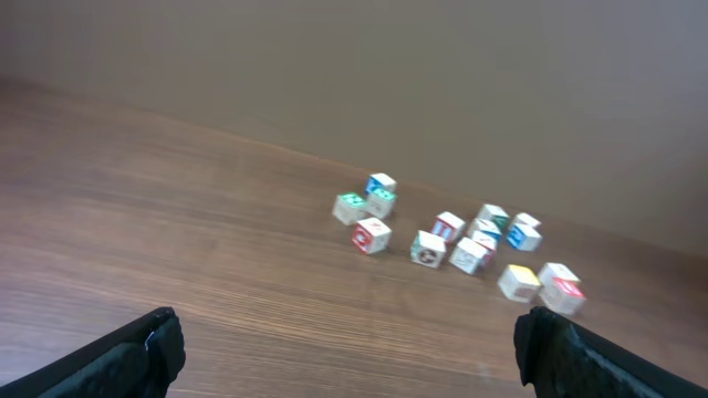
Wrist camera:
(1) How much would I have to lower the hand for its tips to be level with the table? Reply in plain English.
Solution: The tips are 0.175 m up.
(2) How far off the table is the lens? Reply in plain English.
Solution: The camera is at 0.248 m.
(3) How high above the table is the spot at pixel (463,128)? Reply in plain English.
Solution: It's 0.114 m up.
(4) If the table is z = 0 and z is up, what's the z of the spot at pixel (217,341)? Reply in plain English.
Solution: It's 0.000 m up.
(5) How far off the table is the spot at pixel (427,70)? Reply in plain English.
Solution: Its height is 0.184 m.
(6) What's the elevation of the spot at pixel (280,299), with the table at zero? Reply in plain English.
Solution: Its height is 0.000 m.
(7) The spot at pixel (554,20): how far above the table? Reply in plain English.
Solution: It's 0.305 m up.
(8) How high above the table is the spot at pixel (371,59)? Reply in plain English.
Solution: Its height is 0.175 m.
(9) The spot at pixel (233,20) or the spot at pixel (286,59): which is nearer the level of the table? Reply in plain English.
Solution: It's the spot at pixel (286,59).
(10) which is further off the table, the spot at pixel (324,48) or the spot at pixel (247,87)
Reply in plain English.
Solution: It's the spot at pixel (324,48).
